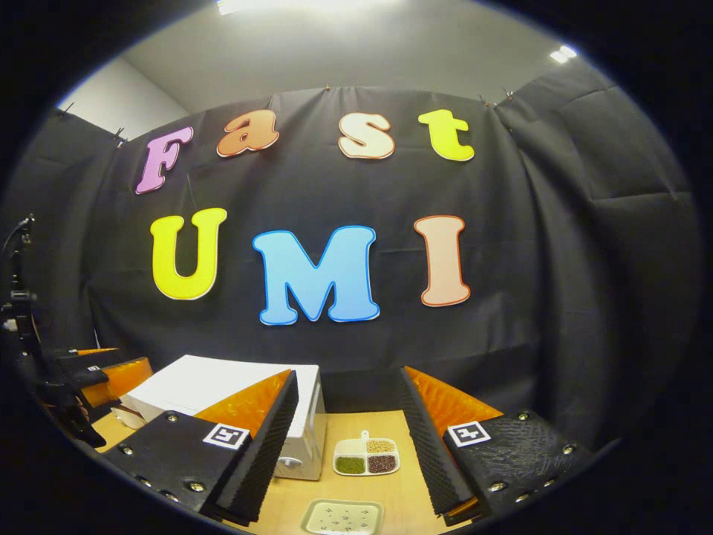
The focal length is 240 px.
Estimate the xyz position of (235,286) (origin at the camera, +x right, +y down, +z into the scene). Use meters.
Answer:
(-0.330, 0.058, 0.587)

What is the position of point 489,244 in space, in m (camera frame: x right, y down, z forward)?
(0.397, -0.081, 0.626)

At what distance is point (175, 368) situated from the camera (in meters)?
0.402

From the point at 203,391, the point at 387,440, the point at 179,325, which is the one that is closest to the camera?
the point at 203,391

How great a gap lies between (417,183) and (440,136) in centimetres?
24.5

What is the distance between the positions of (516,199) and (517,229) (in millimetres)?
112

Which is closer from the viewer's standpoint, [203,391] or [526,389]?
[203,391]

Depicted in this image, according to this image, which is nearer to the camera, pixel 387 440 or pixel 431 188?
pixel 387 440

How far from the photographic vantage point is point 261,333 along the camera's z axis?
58.9cm

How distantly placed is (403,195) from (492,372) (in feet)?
2.253

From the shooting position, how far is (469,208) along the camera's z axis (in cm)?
63.0

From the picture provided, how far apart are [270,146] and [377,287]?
57.8 cm

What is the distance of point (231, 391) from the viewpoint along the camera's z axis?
1.195 feet

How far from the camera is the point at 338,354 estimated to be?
1.975ft

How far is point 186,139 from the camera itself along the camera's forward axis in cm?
56.8

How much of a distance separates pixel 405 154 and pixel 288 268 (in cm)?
51.4

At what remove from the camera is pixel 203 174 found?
22.89 inches

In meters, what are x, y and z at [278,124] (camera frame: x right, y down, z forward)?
(-0.249, -0.540, 0.615)

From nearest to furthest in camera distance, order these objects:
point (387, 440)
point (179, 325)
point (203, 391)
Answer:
point (203, 391) → point (387, 440) → point (179, 325)

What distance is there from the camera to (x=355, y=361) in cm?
60.3

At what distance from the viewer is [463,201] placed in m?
0.630

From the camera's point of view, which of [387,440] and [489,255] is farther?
[489,255]

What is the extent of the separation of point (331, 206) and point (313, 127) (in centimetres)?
33.4
